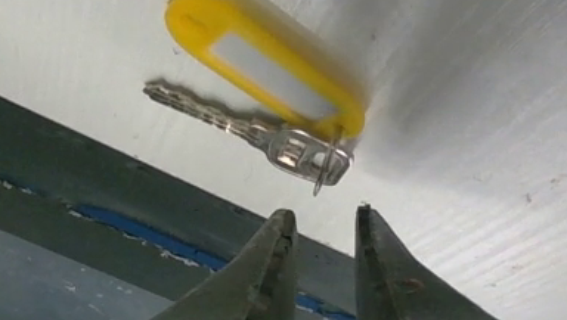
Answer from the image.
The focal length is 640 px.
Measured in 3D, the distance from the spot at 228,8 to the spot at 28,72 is 7.3 centimetres.
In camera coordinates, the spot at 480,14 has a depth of 10.8 centimetres.
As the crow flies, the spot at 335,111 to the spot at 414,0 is 3.6 centimetres.
